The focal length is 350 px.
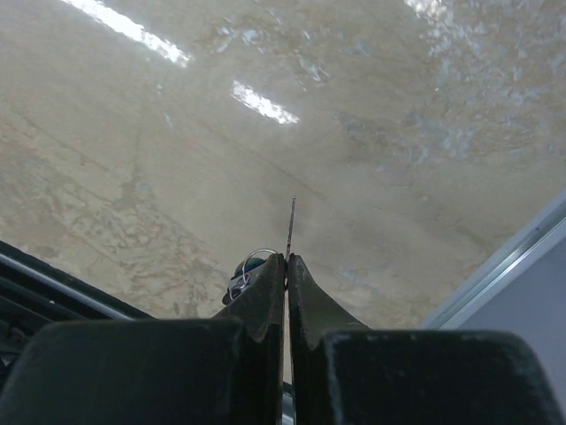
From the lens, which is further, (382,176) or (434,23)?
(382,176)

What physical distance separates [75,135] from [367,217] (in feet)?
0.637

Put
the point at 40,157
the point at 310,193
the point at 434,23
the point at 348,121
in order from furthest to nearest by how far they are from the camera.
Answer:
the point at 40,157, the point at 310,193, the point at 348,121, the point at 434,23

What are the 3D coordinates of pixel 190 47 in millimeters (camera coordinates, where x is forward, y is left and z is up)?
(183, 53, 90)

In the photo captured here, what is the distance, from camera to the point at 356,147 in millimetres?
193

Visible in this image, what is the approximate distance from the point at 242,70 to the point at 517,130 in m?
0.144

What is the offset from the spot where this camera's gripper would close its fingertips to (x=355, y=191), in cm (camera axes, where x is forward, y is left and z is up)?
(5.7, -4.0, 3.3)

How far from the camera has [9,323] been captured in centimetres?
32.2

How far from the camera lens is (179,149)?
0.703 feet

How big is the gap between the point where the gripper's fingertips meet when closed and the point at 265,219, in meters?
0.081

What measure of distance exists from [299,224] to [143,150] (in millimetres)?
109

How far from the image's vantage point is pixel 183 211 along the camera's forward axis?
23.7 cm

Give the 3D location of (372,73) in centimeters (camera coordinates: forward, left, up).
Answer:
(17.3, -4.1, 7.2)

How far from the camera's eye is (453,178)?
0.628 feet

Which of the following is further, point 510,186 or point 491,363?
point 510,186

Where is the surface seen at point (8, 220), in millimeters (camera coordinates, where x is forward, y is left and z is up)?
(274, 225, -2)

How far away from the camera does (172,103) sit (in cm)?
20.0

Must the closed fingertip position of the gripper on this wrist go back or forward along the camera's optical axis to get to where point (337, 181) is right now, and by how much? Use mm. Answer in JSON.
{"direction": "forward", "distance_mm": 55}

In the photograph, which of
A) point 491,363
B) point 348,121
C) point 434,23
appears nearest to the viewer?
point 491,363

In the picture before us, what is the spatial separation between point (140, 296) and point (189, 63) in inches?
7.61

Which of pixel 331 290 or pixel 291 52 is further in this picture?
pixel 331 290

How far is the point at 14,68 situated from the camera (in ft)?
0.683

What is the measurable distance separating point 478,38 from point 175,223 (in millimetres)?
206

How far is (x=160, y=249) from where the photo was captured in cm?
25.8

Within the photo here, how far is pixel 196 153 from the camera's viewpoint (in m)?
0.213

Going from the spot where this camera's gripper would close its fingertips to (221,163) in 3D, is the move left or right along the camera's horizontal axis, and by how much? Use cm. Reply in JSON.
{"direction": "left", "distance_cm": 4.1}

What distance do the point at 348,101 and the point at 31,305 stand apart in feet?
1.073
